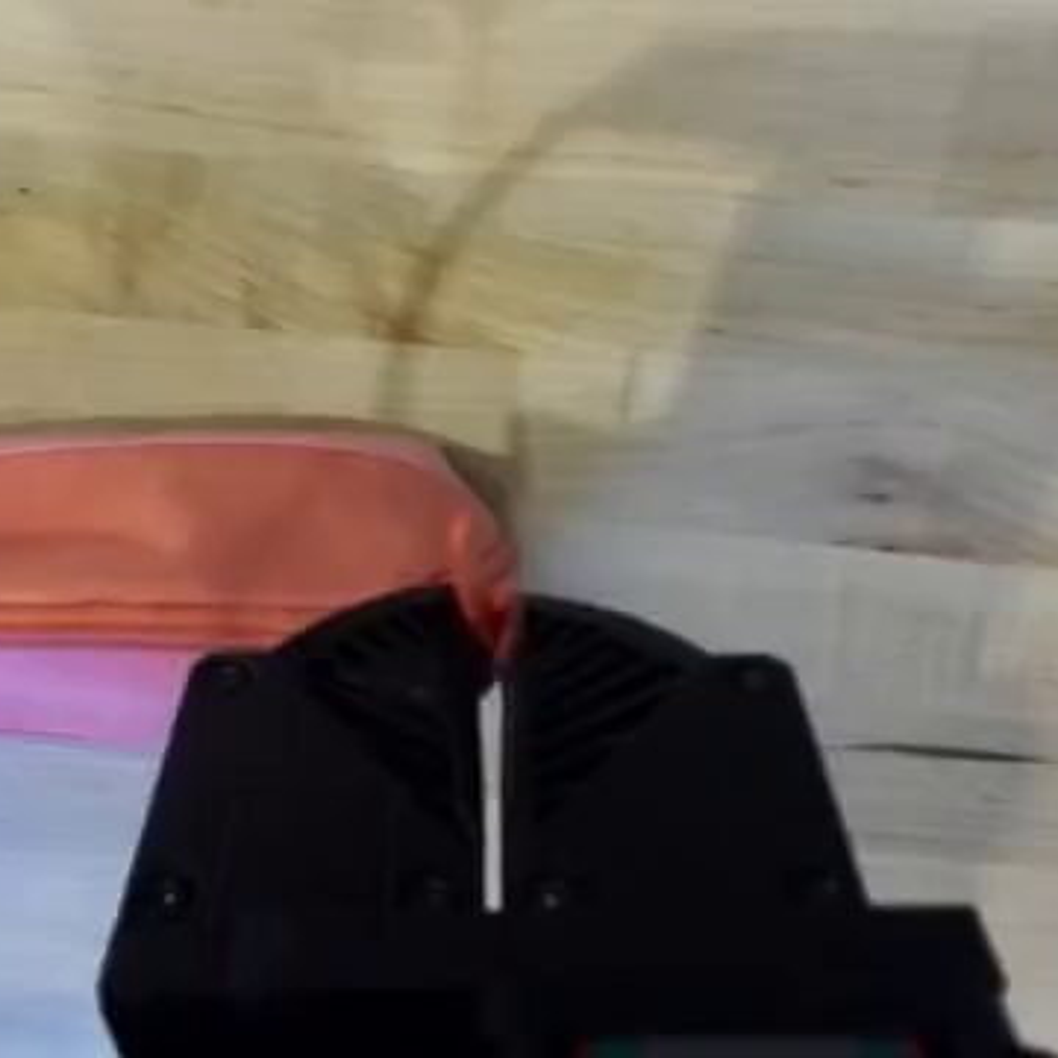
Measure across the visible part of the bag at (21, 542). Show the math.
Physical size ≈ 8.6 cm
Edge pixels: (19, 434), (26, 734)
Apparent size = √((26 − 19)² + (734 − 434)²) = 300 px
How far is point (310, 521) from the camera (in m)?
0.233
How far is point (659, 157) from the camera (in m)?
0.280
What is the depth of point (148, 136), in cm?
29.1
